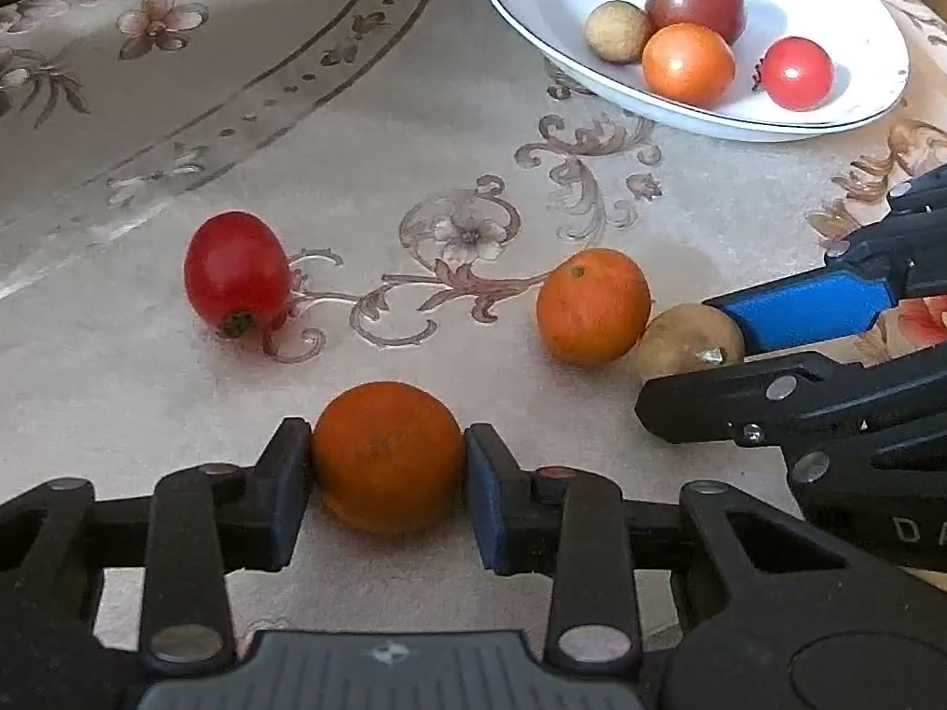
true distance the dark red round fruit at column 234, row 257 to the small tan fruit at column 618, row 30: 165 mm
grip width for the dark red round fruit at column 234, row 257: 29 mm
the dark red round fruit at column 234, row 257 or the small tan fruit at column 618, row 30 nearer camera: the dark red round fruit
